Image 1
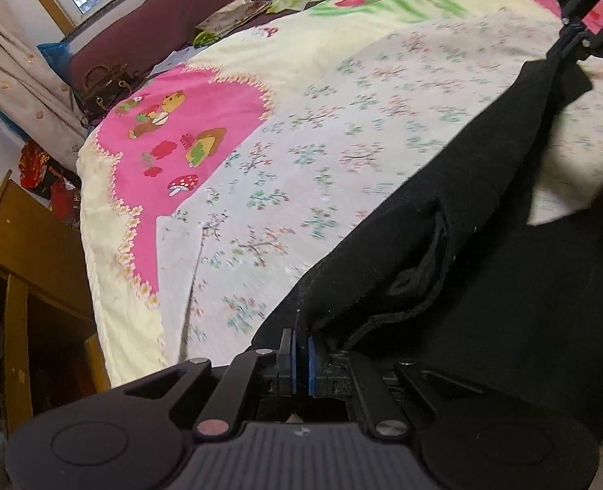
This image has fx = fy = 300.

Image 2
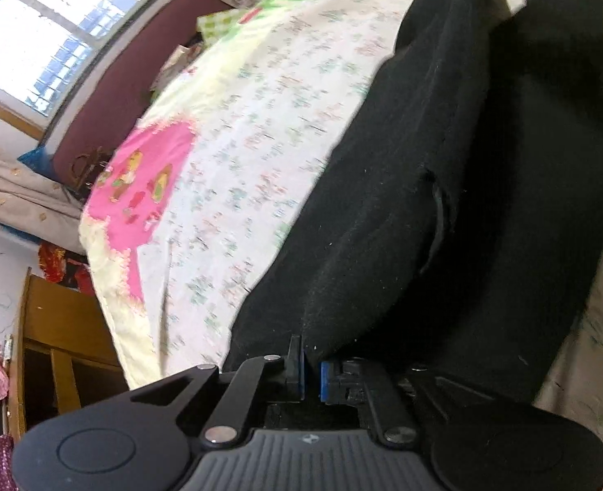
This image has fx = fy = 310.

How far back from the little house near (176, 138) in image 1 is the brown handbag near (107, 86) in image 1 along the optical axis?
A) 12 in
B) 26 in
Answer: B
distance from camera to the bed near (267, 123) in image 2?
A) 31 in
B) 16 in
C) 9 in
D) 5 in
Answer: B
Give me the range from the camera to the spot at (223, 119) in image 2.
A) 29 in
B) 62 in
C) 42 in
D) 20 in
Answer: D
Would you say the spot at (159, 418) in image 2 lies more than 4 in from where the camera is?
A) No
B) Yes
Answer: A
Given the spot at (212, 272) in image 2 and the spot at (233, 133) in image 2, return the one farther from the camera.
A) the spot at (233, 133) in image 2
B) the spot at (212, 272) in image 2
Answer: A
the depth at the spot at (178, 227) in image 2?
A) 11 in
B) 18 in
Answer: B
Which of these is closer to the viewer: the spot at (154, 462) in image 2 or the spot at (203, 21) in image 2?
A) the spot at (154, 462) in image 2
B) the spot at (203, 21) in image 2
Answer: A
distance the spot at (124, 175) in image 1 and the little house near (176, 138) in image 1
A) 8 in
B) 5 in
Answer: B
